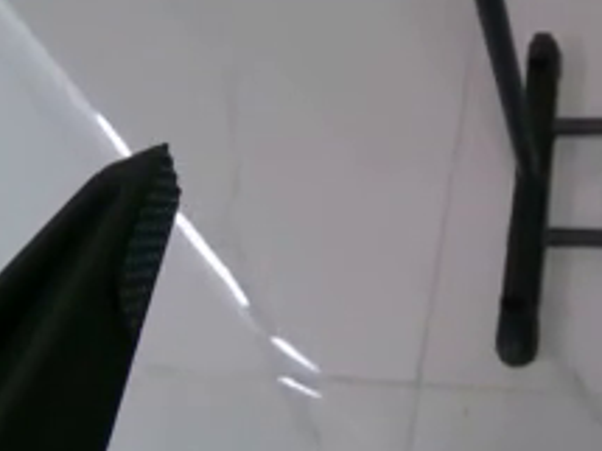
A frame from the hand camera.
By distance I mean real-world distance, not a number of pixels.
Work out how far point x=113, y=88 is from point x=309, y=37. Approximately 26.3cm.
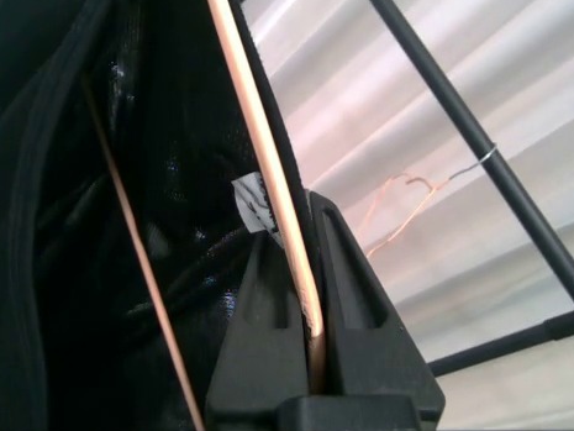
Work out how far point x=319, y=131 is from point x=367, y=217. Approximately 30.9cm.
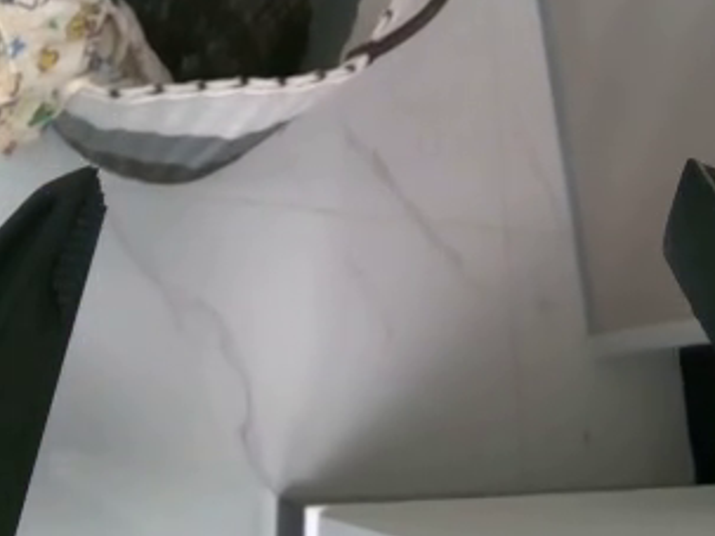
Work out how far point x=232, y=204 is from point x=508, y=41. Approximately 60.4cm.
